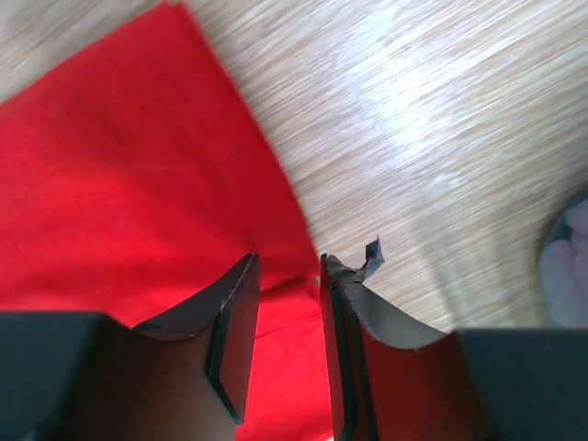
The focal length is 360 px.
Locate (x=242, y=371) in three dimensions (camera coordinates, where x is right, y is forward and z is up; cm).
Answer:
(-1.5, 10.3, -4.4)

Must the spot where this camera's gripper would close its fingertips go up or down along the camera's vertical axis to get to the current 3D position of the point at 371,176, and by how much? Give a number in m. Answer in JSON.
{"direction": "up", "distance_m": 0.036}

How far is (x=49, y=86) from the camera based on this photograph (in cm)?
12.0

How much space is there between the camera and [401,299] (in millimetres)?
188

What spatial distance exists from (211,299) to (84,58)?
9.1 centimetres

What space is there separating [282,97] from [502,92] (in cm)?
8.5

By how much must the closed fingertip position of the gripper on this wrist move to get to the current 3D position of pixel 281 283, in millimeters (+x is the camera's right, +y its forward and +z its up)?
(-4, 21, -12)

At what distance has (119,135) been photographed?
130mm

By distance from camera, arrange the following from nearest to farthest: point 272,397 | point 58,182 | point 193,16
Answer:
point 193,16 → point 58,182 → point 272,397

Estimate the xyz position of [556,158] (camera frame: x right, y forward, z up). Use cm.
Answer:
(11.3, 15.4, 2.7)

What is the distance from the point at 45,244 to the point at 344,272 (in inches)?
4.93

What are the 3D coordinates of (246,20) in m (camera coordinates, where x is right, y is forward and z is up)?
(-0.016, 0.117, 0.065)

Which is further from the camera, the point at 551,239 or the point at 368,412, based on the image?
the point at 551,239

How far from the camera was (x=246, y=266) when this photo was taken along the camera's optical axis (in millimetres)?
125

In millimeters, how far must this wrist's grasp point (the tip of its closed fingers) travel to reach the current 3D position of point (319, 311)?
46

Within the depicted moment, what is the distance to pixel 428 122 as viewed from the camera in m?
0.14

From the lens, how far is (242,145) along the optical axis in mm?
137

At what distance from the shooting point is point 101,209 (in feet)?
0.47

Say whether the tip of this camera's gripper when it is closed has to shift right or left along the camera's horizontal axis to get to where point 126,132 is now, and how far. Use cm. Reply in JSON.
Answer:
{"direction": "left", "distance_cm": 5.9}

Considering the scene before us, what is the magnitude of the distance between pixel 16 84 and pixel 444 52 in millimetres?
148

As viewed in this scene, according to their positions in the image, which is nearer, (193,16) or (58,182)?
(193,16)

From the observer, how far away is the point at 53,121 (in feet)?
0.41

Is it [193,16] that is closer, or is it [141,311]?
[193,16]

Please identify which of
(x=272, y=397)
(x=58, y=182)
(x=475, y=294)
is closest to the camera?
(x=58, y=182)

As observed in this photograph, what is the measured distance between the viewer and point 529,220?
0.556 ft

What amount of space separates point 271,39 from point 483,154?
3.86 inches

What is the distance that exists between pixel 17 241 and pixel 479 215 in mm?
201
